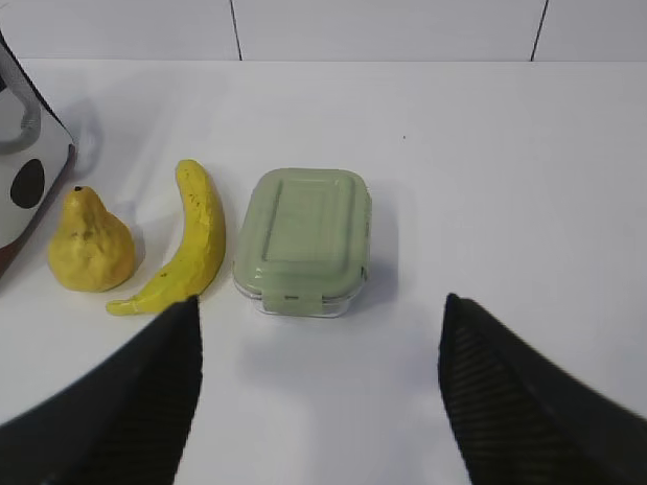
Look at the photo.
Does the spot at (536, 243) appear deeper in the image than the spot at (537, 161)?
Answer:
No.
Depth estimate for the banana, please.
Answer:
Roughly 0.435 m.
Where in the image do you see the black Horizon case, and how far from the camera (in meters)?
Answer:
Black Horizon case not visible.
